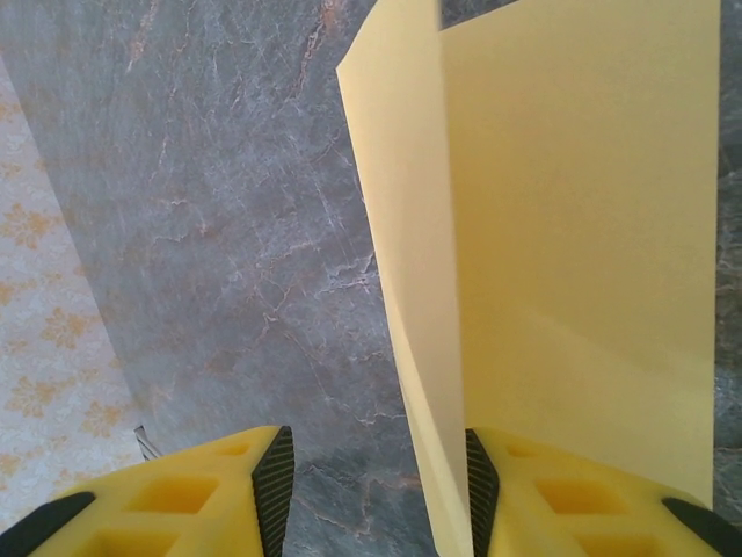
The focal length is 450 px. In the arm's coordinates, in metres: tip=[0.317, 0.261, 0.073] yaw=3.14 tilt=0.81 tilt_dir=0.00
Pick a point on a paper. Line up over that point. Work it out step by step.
Paper: pixel (558, 310)
Spot straight below the gripper: (519, 340)
Gap right in the image ≈ 0.009 m
Gap up in the image ≈ 0.013 m
Image right, in the arm's axes = (cos(yaw), sin(yaw)) = (cos(3.14), sin(3.14)) = (-1.000, 0.002)
Image up, in the arm's axes = (-sin(yaw), cos(yaw)) = (-0.002, -1.000)
Move = gap right × image right + gap up × image up = 0.009 × (-1.000, 0.002) + 0.013 × (-0.002, -1.000) = (-0.009, -0.013) m
Target = tip + move = (0.317, 0.261) + (-0.009, -0.013) = (0.308, 0.248) m
Length of the move = √((-0.009)² + (-0.013)²) = 0.016 m
Lined up to begin with (within 0.02 m)? 0.016 < 0.02, so yes
